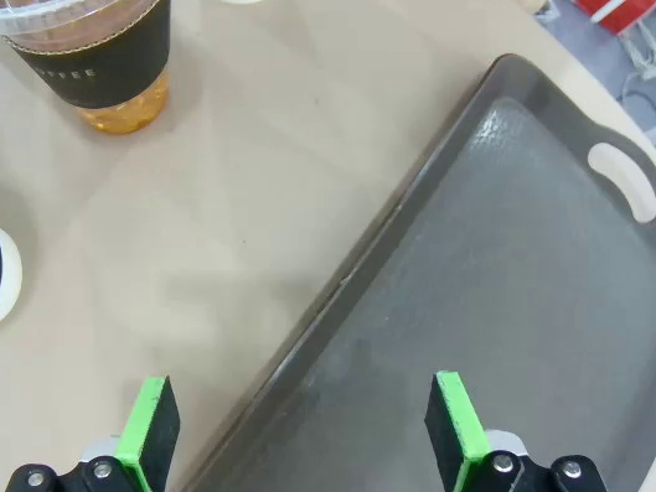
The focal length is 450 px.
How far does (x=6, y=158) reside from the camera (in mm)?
219

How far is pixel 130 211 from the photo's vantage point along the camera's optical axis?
9.13 inches

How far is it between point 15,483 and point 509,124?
325mm

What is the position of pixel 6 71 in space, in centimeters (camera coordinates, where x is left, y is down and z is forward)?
(20.9, -11.7, 22.5)

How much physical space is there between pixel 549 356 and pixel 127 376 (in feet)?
0.869

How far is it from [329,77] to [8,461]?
30.8 centimetres

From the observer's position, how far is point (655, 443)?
0.881 feet

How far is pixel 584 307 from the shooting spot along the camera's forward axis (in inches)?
11.27

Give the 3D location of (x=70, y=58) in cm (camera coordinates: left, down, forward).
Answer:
(9.3, -6.9, 13.5)

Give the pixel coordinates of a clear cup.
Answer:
(87, 36)

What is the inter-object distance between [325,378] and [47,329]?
0.158 meters

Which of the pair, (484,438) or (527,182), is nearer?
(484,438)

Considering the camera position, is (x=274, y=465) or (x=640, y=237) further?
(x=640, y=237)

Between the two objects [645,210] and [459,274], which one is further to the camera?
[645,210]

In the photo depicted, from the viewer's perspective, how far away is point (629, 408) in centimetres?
28.6

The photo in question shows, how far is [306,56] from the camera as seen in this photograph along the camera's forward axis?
0.886 ft

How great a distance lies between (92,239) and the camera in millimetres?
225

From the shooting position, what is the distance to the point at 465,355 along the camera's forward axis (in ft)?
0.851
